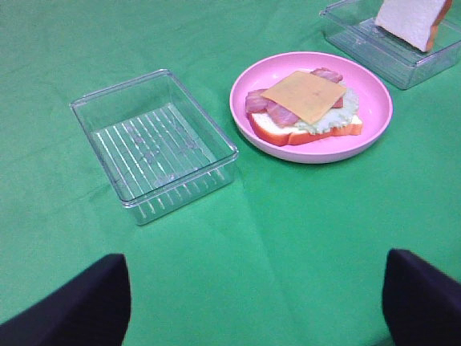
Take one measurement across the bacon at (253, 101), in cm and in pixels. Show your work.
Physical size ≈ 3.0 cm
Edge pixels: (245, 101), (268, 101)
Size in pixels = 268 − 245 = 23 px
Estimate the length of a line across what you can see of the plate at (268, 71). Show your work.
Physical size ≈ 20.8 cm
Edge pixels: (230, 107), (392, 107)
Size in pixels = 392 − 230 = 162 px
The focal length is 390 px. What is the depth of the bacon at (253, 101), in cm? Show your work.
Depth = focal length × physical size / size in pixels = 390 × 3.0 / 23 = 50.9 cm
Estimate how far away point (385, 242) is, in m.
0.414
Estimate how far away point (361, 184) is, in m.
0.465
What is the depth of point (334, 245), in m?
0.412
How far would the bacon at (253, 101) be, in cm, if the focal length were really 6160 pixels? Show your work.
Depth = focal length × physical size / size in pixels = 6160 × 3.0 / 23 = 803.5 cm
